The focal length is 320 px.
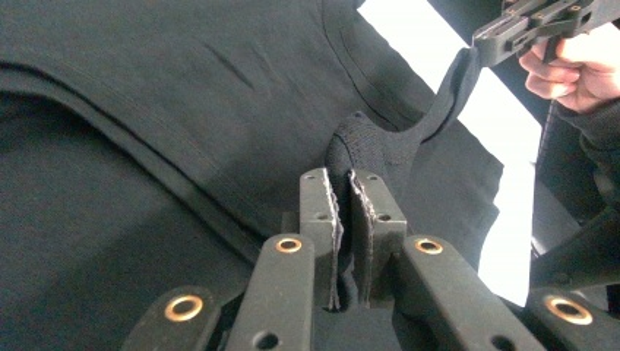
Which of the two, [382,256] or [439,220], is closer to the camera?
[382,256]

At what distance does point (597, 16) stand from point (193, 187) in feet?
0.974

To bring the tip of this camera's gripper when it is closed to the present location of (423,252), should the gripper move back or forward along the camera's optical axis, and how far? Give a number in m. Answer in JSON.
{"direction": "back", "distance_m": 0.046}

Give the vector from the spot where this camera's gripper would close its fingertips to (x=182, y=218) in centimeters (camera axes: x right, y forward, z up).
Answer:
(-6.7, 2.9, -1.2)

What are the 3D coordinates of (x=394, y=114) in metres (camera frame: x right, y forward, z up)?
(0.073, 0.277, 0.053)

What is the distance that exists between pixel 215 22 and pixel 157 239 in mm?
151

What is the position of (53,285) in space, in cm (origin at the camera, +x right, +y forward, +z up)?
(-8.9, 10.9, -3.8)

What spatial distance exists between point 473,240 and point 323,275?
0.218 meters

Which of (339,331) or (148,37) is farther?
(148,37)

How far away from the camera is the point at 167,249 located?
0.438ft

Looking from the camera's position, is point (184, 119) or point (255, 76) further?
point (255, 76)

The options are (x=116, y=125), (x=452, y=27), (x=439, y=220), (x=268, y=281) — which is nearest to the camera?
(x=268, y=281)

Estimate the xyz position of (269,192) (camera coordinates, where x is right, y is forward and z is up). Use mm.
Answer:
(-22, 173, -9)

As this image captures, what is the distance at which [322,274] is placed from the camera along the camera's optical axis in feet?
0.265

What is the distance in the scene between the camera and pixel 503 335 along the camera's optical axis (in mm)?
44

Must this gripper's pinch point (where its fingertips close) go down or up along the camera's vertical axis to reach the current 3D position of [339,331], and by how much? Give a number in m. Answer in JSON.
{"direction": "down", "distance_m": 0.070}

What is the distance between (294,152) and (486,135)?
11.19 inches

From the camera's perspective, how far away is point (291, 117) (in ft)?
0.685

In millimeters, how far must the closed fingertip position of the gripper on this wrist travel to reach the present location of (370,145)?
44

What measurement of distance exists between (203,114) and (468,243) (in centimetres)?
21.7

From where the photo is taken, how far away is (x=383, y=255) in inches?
3.02

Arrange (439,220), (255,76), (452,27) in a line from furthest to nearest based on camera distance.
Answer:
(452,27)
(439,220)
(255,76)

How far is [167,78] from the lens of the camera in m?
0.174

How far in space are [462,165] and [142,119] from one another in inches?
10.74

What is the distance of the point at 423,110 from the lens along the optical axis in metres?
0.311

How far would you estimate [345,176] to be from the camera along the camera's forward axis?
0.120 metres

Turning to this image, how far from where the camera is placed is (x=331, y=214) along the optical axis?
8.1 centimetres
